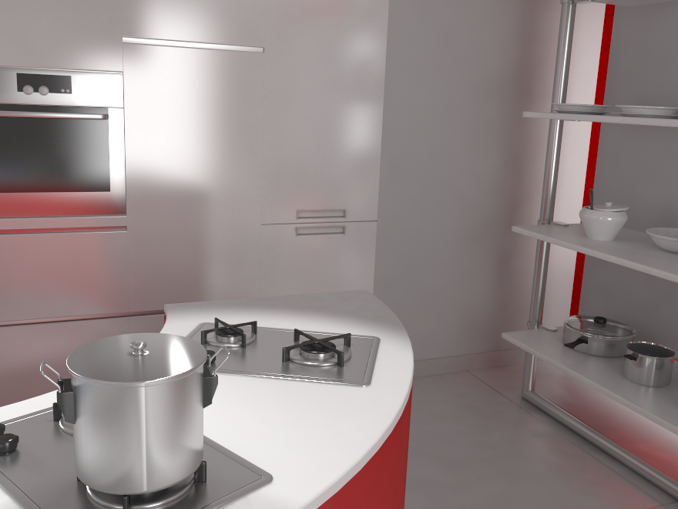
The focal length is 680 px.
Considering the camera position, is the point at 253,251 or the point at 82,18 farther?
the point at 253,251

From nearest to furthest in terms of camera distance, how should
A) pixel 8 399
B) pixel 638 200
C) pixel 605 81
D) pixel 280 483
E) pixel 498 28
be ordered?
pixel 280 483, pixel 8 399, pixel 638 200, pixel 498 28, pixel 605 81

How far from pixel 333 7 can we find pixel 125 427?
259cm

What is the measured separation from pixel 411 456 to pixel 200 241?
4.33 ft

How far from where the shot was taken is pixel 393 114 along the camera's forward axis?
332 centimetres

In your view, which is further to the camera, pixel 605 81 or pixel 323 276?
pixel 605 81

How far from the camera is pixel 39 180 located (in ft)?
9.16

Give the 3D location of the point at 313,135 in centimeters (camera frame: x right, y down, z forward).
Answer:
(-12, -56, 319)

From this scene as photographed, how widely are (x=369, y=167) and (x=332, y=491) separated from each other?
2.43 metres

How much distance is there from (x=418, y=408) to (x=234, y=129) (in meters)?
1.58

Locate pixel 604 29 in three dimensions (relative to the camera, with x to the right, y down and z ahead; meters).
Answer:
(1.44, -1.22, 3.68)

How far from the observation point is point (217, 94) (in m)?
2.98

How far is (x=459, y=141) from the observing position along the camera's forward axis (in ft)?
11.5

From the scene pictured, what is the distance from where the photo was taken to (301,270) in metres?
3.32

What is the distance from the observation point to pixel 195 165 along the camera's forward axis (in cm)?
301

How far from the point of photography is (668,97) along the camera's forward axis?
2.96 meters

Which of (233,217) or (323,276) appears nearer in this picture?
(233,217)

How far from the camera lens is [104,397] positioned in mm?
888

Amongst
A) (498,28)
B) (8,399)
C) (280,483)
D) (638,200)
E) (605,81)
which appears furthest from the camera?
(605,81)

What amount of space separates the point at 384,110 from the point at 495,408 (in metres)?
1.55

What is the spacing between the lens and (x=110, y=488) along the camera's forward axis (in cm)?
92

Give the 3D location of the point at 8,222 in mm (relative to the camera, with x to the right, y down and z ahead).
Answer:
(-1337, -130, 2783)

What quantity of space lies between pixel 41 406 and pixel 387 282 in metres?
2.41
